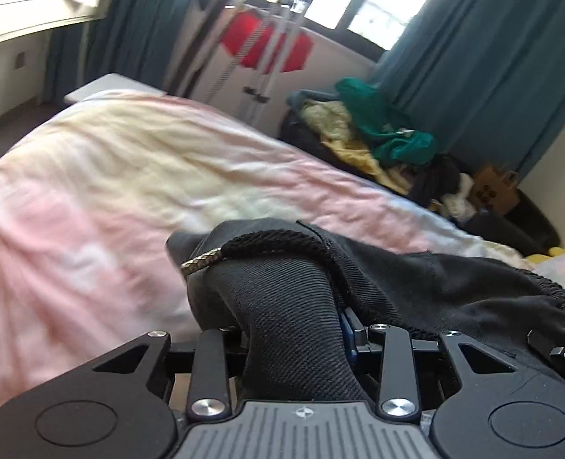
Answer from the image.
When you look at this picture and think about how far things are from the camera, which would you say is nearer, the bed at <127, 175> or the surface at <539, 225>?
The bed at <127, 175>
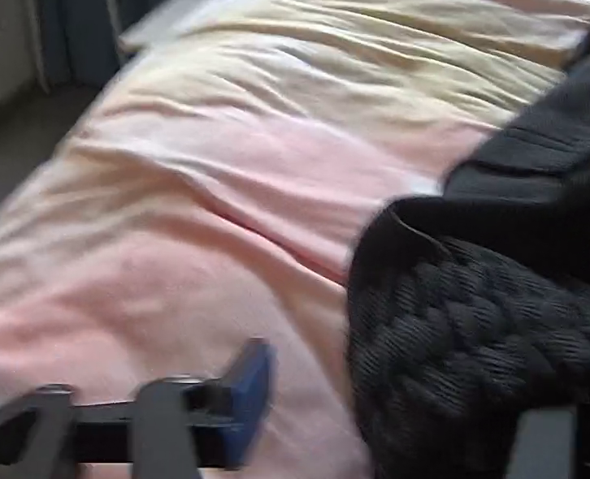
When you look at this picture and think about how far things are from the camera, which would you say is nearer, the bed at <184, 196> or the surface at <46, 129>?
The bed at <184, 196>
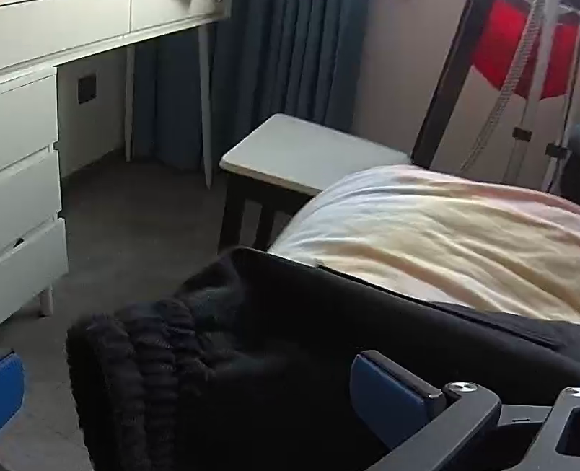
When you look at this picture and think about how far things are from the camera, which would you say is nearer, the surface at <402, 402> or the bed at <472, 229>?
The surface at <402, 402>
